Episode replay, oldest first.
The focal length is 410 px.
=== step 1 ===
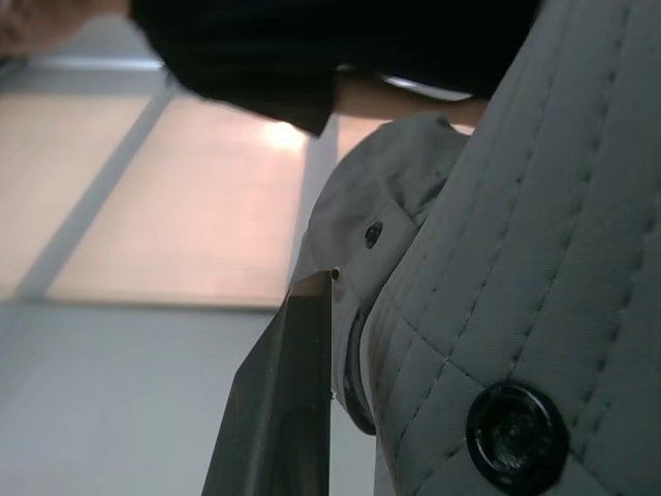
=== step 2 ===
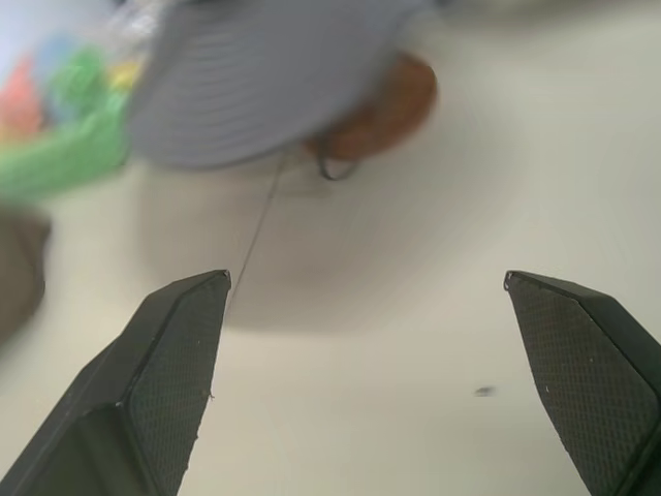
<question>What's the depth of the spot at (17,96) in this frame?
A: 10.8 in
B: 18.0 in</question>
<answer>B</answer>
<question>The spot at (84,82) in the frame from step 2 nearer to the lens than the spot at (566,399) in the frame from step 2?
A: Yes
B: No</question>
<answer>B</answer>
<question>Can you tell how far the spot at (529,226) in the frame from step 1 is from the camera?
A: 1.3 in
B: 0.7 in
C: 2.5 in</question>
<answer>C</answer>
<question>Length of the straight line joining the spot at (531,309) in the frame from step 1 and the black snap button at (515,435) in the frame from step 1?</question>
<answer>0.7 in</answer>
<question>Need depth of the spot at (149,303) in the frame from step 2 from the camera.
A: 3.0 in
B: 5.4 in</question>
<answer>A</answer>
